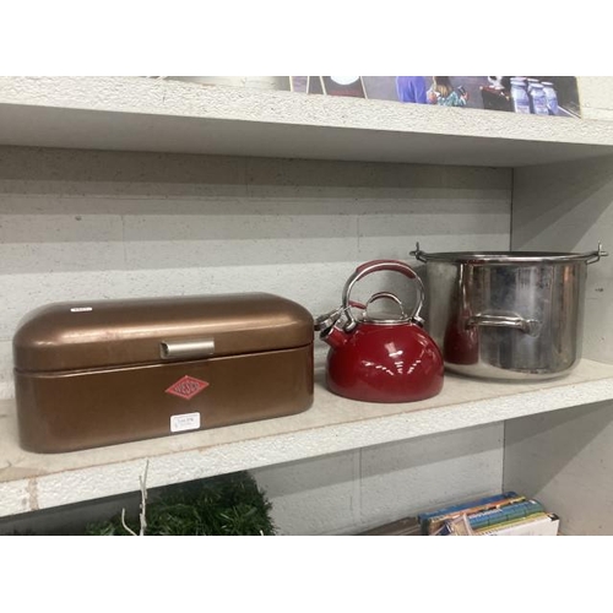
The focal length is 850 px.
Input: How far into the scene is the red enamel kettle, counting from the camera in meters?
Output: It's roughly 1.33 m from the lens.
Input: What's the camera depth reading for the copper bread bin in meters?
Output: Approximately 1.18 m.
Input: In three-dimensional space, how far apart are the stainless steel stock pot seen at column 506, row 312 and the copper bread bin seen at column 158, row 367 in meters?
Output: Straight line: 0.57 m.
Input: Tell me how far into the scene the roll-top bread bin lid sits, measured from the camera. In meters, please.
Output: 1.17 m, roughly.
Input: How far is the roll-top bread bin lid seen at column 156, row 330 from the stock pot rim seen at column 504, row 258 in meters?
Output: ~0.56 m
